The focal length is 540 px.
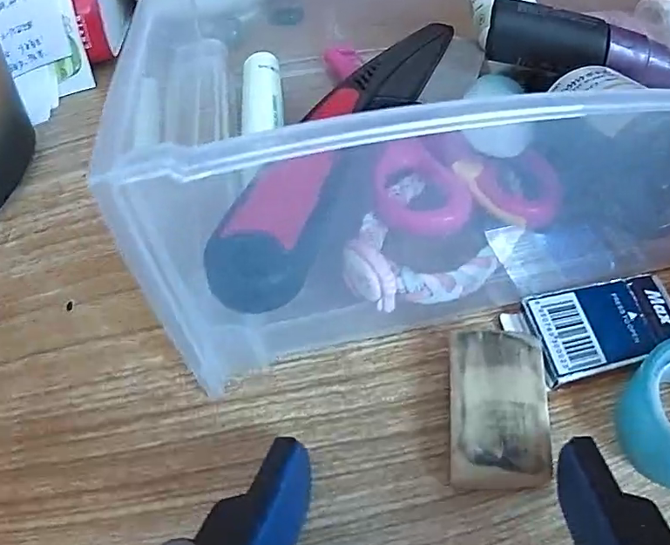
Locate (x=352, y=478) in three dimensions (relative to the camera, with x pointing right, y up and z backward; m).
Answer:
(0.003, -0.050, -0.123)

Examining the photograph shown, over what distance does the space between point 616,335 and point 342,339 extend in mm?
76

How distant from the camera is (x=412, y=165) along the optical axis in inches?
3.66

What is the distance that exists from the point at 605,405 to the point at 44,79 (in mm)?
281

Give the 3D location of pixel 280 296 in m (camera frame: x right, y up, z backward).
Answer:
(-0.012, -0.005, -0.117)

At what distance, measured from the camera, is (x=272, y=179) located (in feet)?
0.287

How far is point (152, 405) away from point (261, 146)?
0.088 m

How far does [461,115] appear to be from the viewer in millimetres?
86

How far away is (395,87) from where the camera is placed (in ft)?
0.602

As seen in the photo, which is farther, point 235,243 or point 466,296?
point 466,296

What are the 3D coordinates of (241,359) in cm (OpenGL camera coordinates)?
(-2.4, -2.2, -13.4)

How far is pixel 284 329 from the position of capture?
0.130 m

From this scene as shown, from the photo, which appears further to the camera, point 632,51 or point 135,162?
point 632,51

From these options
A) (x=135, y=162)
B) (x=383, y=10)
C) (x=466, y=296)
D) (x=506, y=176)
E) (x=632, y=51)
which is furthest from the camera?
(x=383, y=10)

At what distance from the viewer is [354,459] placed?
12.6 centimetres

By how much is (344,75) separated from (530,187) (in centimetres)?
13.2

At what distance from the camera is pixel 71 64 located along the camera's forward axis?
233 millimetres

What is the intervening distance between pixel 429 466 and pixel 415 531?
17mm

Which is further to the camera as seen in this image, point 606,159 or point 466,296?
point 466,296

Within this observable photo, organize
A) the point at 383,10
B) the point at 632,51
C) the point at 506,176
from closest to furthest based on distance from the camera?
the point at 506,176, the point at 632,51, the point at 383,10

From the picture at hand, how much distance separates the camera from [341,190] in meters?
0.094

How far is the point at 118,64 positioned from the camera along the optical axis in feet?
0.328

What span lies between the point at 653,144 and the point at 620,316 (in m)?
0.057
